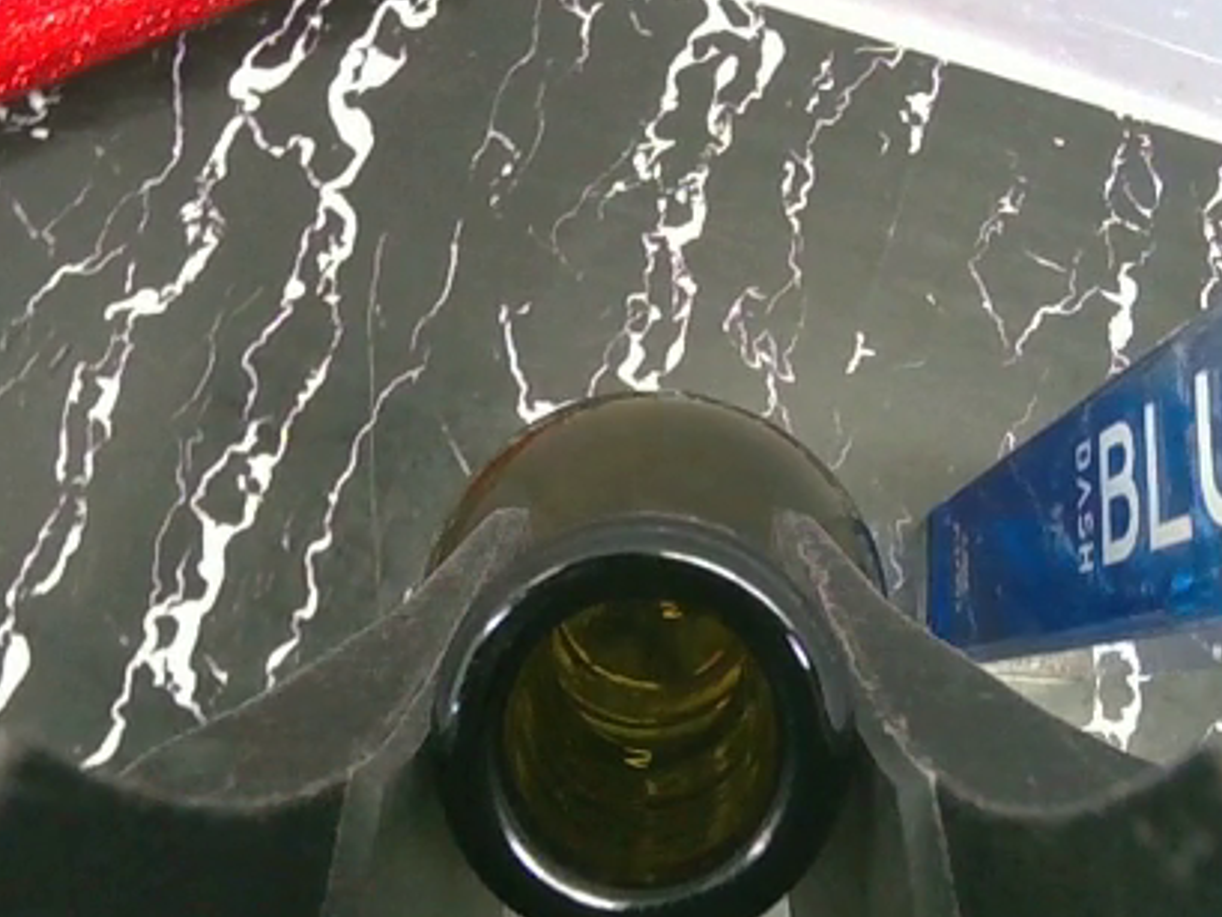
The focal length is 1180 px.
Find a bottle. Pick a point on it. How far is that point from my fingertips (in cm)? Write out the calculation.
Where the fingertips would meet: pixel (653, 544), depth ≈ 14.9 cm
Bottle: pixel (640, 721), depth ≈ 12.8 cm
Ahead = object depth - fingertip depth = 12.8 - 14.9 = -2.1 cm
Right of the fingertips ≈ -0.1 cm
Down from the fingertips ≈ 1.7 cm
Total distance = sqrt(ahead^2 + right^2 + down^2) = sqrt((-2.1)^2 + (-0.1)^2 + 1.7^2) = 2.7 cm
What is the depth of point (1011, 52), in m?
0.469
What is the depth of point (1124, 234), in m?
0.456
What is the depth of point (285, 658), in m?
0.409
